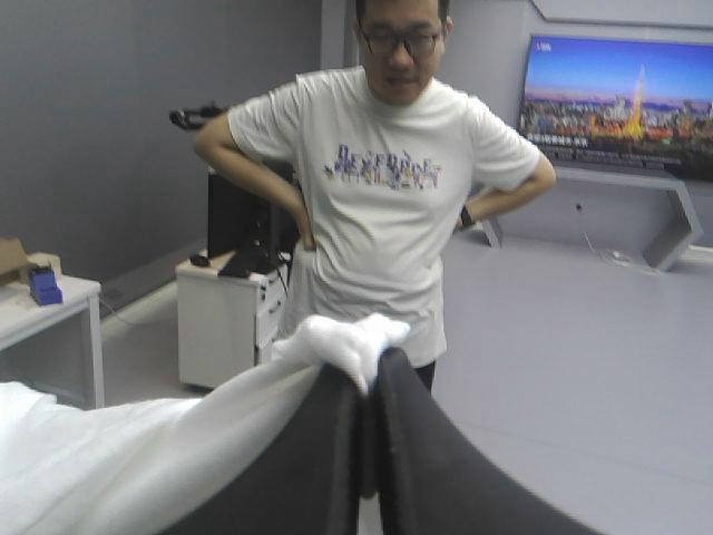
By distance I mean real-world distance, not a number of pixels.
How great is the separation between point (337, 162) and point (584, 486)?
164.8cm

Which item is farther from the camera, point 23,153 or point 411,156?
point 23,153

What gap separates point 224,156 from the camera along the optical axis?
1287 millimetres

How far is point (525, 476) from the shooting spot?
2.100 meters

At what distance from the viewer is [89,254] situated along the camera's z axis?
9.219ft

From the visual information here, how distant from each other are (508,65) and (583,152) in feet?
3.181

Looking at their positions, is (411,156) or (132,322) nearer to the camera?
(411,156)

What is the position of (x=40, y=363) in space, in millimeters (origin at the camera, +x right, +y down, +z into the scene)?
(-1313, 510, 2318)

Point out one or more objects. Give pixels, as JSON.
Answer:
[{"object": "T-shirt", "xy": [146, 446]}]

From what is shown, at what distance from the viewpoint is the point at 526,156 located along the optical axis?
4.309 feet

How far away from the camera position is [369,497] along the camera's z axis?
0.109m

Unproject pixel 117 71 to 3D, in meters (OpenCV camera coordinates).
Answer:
(-1.180, -0.841, 2.752)

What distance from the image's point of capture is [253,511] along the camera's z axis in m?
0.064

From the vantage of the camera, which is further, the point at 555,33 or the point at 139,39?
the point at 555,33

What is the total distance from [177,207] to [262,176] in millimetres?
2291

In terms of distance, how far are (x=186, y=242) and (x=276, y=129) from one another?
2502mm

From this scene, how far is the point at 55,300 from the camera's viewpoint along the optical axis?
1.997 metres

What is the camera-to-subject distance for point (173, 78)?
315.1cm
